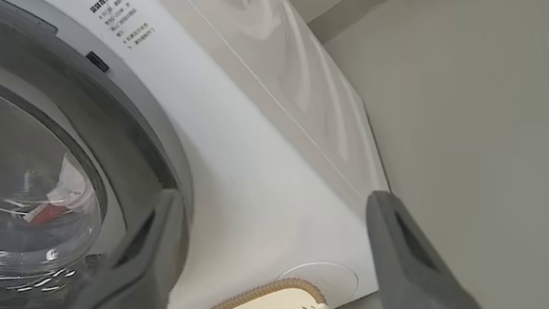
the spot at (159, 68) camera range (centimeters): 41
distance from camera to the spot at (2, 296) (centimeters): 58
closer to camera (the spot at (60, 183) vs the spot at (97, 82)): spot at (97, 82)
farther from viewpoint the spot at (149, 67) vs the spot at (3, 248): spot at (3, 248)
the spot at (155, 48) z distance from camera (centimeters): 40
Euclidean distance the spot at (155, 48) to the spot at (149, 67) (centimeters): 2
